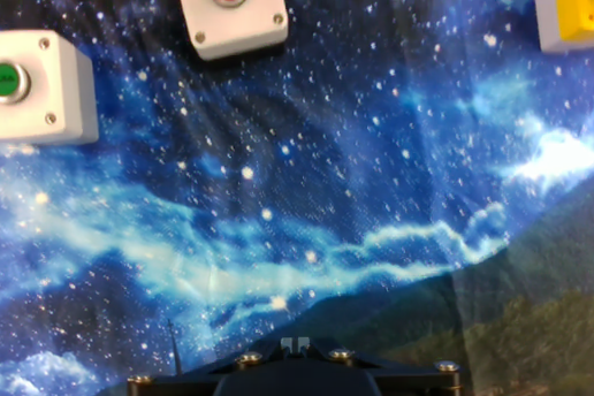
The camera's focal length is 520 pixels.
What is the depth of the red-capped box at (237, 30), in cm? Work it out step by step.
Actual size ≈ 7.2 cm
Edge pixels: (188, 30), (288, 30)
Size in pixels = 288 - 188 = 100 px
Distance from the camera = focal length × actual size / size in pixels = 520 × 7.2 / 100 = 37.4 cm
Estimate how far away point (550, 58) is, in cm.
44.9
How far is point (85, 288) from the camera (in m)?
0.439
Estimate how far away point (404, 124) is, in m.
0.446
